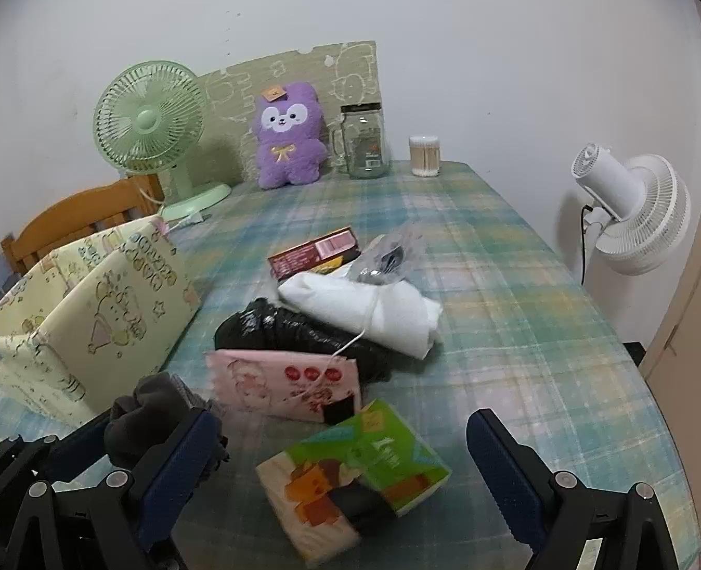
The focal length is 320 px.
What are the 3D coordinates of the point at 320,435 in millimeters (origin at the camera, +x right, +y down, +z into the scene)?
(-14, 69, 135)

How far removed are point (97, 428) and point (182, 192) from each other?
60.2 cm

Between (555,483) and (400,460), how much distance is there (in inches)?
2.90

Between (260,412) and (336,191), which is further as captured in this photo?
(336,191)

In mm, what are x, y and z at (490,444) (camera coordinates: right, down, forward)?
(45, 49, 85)

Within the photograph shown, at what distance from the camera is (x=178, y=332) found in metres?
0.240

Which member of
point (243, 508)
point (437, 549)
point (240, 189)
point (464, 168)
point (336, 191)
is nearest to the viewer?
point (437, 549)

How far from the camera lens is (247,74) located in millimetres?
556

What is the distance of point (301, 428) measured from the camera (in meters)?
0.166

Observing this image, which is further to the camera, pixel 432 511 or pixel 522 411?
pixel 522 411

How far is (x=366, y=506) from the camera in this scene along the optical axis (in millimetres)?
104

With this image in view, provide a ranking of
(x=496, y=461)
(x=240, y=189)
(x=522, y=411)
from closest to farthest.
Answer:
(x=496, y=461)
(x=522, y=411)
(x=240, y=189)

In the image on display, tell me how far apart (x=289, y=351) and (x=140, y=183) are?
29.62 inches

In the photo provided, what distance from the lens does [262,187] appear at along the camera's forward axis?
59.8 cm

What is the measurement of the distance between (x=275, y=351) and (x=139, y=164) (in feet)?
1.698

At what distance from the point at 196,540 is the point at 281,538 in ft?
0.153

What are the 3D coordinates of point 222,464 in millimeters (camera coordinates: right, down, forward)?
(-72, 98, 148)

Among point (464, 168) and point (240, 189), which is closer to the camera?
point (464, 168)

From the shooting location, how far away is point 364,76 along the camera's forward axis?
0.560 meters

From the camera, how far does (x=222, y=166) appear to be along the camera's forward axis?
0.676 metres

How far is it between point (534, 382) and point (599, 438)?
58 millimetres

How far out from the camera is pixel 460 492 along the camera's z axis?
4.86 inches

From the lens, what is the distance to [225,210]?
1.735ft
